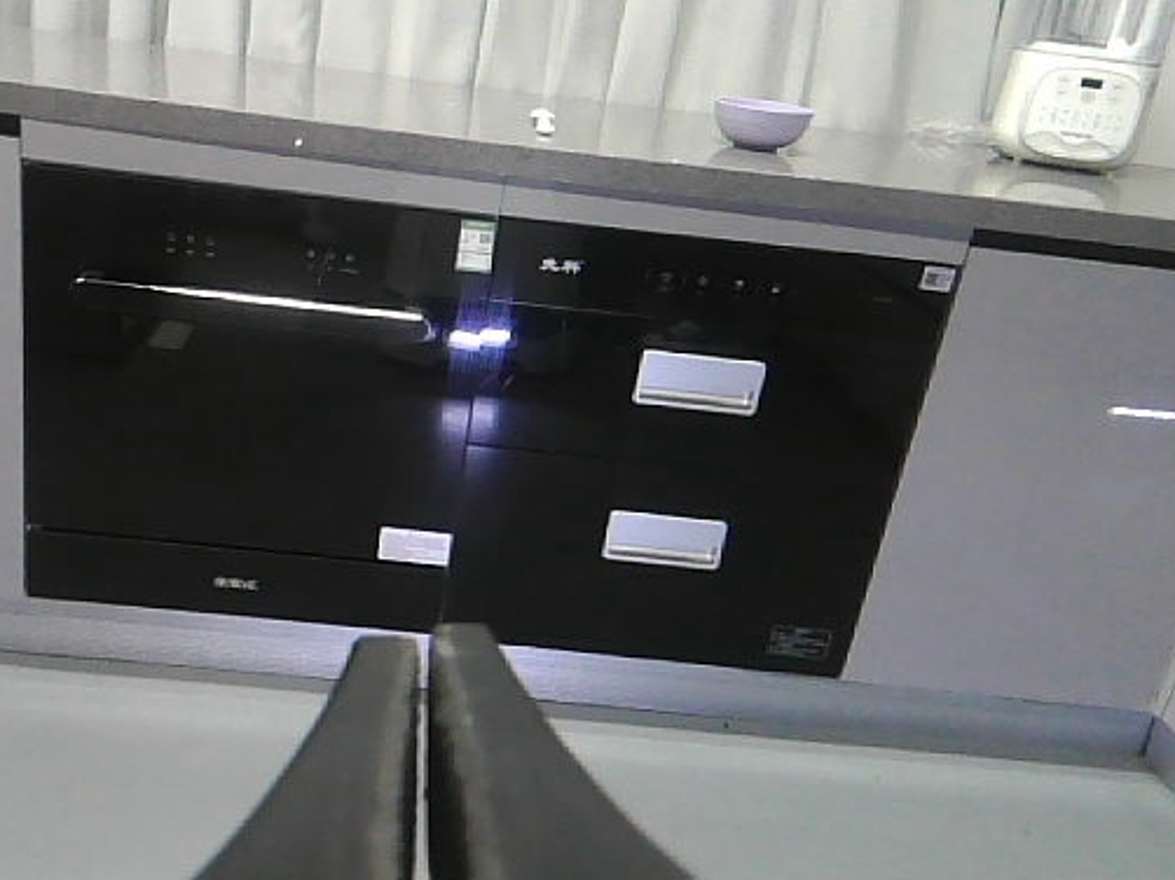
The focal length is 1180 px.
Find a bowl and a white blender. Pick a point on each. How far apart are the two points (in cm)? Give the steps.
Bowl: at (757, 125), depth ≈ 163.5 cm
White blender: at (1080, 85), depth ≈ 171.3 cm
Difference in the image plane ≈ 49.2 cm
Depth difference = 171.3 - 163.5 = 7.8 cm
Total distance = sqrt(difference in the image plane^2 + depth difference^2) = sqrt(49.2^2 + 7.8^2) = 49.8 cm
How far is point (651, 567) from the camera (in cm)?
165.4
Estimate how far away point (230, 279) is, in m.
1.491
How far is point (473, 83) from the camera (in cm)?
200.5
